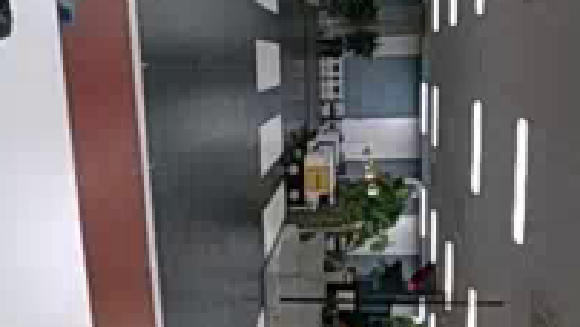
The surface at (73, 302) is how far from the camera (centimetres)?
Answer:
55.0 centimetres.
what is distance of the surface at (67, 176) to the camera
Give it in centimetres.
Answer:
54.8 centimetres.
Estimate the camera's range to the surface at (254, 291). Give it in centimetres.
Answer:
615.0 centimetres.
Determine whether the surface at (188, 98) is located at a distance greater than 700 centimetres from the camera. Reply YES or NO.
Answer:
NO.
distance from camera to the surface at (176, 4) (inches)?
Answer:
151.3 inches.
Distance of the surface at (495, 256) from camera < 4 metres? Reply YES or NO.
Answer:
NO.
